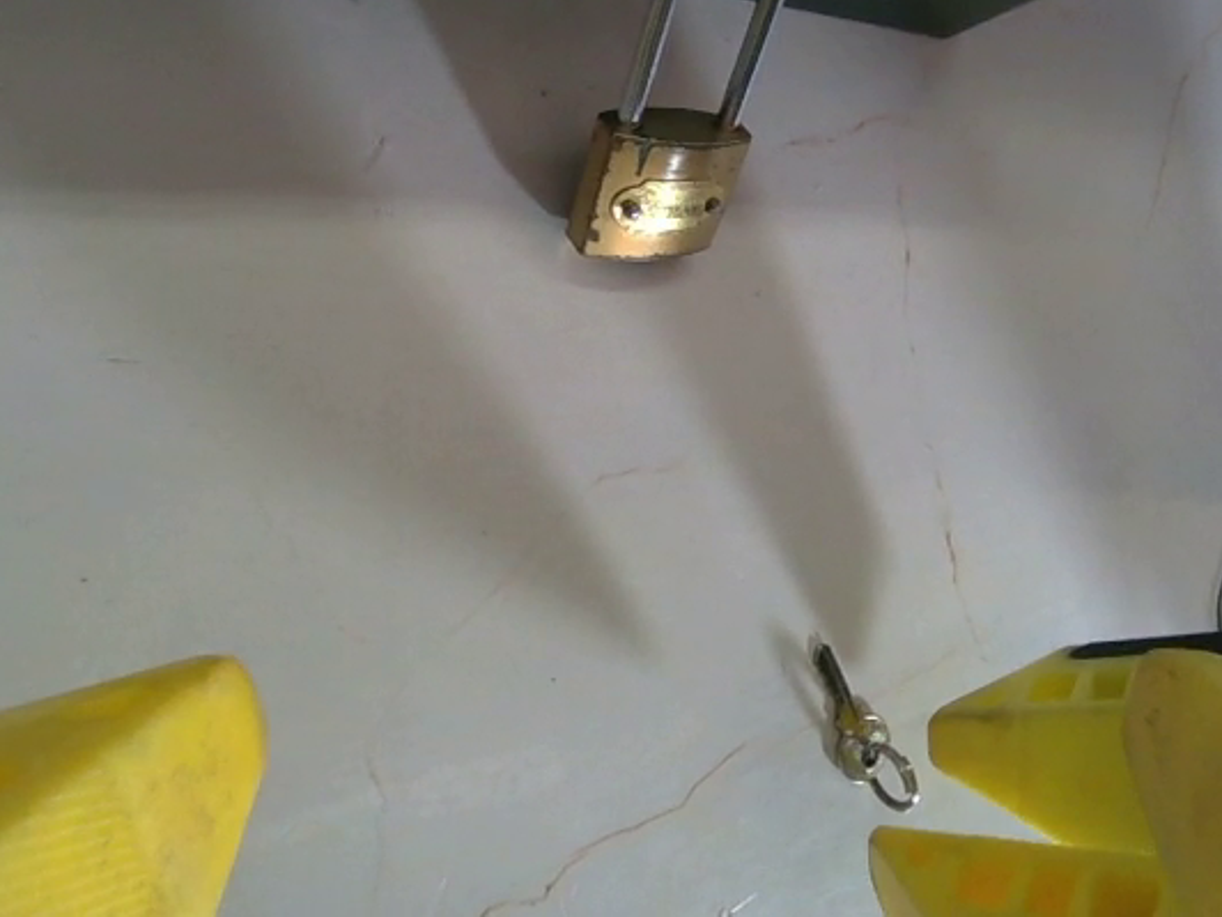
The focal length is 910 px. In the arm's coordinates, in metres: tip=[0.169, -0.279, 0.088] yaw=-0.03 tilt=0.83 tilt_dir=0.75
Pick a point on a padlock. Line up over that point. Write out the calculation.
Padlock: at (658, 205)
Spot straight below the gripper: (423, 607)
Offset right in the image ≈ 0.035 m
Offset up in the image ≈ 0.071 m
Image right, in the arm's axes = (cos(yaw), sin(yaw)) = (cos(-0.03), sin(-0.03)) = (1.000, -0.030)
Image up, in the arm's axes = (-sin(yaw), cos(yaw)) = (0.030, 1.000)
Move = offset right · image right + offset up · image up = 0.035 · (1.000, -0.030) + 0.071 · (0.030, 1.000) = (0.037, 0.070) m
Target = tip + move = (0.169, -0.279) + (0.037, 0.070) = (0.206, -0.209) m
Length of the move = √(0.037² + 0.070²) = 0.079 m
Lined up before the move (within 0.02 m)? 0.079 ≥ 0.02, so no
